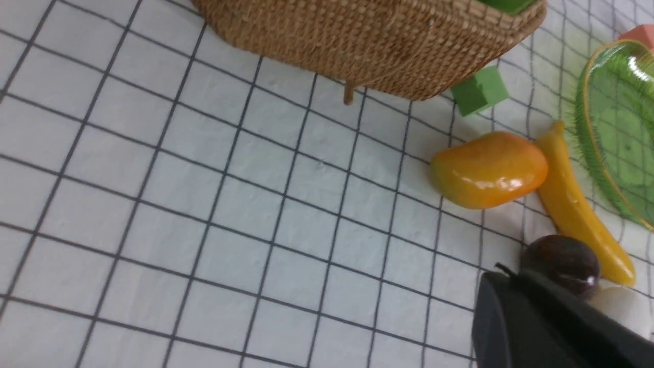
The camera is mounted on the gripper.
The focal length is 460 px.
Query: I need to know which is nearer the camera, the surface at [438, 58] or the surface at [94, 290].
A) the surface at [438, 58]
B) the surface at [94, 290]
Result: B
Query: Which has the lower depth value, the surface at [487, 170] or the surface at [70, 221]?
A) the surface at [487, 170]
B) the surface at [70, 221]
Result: B
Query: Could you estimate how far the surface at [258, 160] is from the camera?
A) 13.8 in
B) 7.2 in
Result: A
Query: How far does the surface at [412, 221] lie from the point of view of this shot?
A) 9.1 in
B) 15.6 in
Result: B
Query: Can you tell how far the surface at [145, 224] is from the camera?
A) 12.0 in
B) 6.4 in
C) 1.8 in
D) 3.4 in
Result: A
